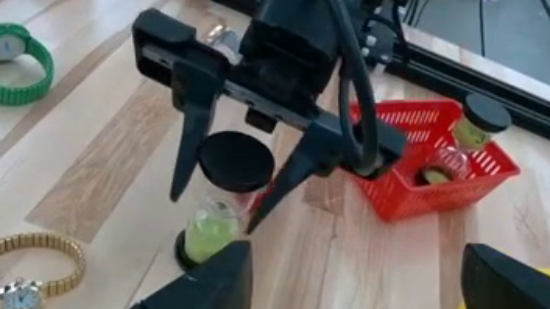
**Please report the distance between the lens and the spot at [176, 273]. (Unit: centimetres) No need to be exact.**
The camera is 35 centimetres from the spot at [176, 273].

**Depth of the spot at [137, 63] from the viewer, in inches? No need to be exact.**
It's roughly 13 inches from the lens.

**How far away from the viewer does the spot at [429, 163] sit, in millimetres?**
491 millimetres.

